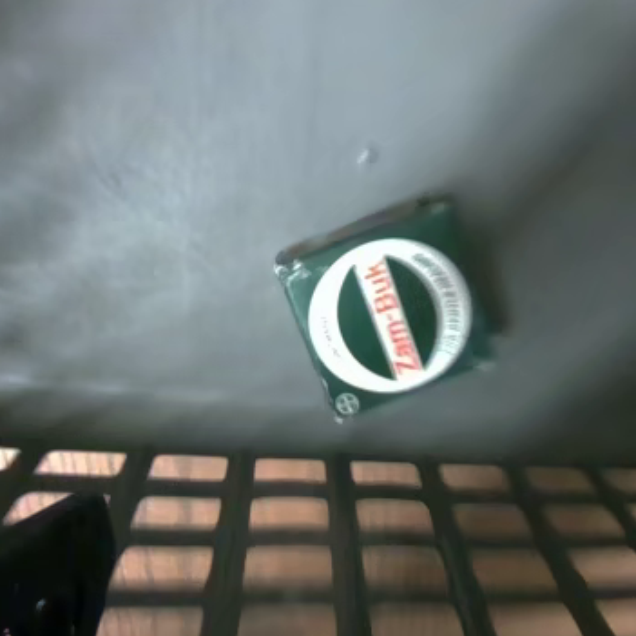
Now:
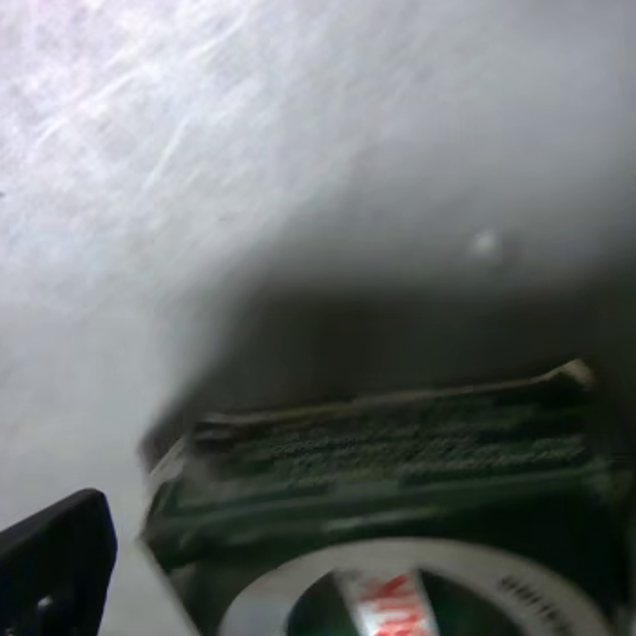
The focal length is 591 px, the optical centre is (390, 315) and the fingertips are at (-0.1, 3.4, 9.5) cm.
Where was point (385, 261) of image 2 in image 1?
[329, 172]
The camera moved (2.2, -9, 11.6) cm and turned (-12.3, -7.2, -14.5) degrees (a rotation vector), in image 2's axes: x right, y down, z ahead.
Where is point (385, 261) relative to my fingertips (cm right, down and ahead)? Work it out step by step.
Match in image 1: (329, 172)
Lens distortion: small
With the camera's turn undone = (329, 172) rotated by (12.3, 7.2, 14.5) degrees = (459, 27)
Disparity in y = 27 − 261 = -234 px
Pixels from centre = 27 − 315 = -288 px
Depth = (focal length × move down − pixels from centre × move ahead) ÷ disparity = (591 × (-9) − (-288) × 11.6) ÷ (-234) = (-5319 − (-3340.8)) ÷ (-234) = -1978.2 ÷ (-234) = 8.5 cm
Right of the camera = (x − centre x) × depth ÷ focal length = (385 − 390) × 8.5 ÷ 591 = -0.1 cm
Down from the camera = (y − centre y) × depth ÷ focal length = (261 − 315) × 8.5 ÷ 591 = -0.8 cm
From the fingertips = (right, down, depth) − fingertips = (-0.1, -0.8, 8.5) − (-0.1, 3.4, 9.5) = (0.0, -4.2, -1.0) cm
Is that point where the fingertips would close? no
